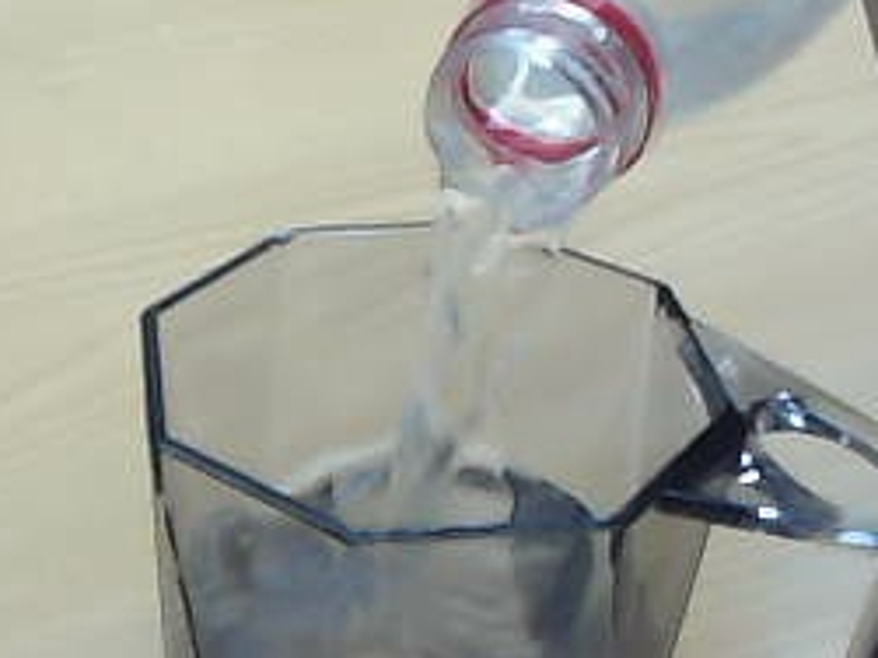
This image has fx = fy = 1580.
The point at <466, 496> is 6 centimetres above the table.
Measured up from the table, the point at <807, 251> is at 0 centimetres.
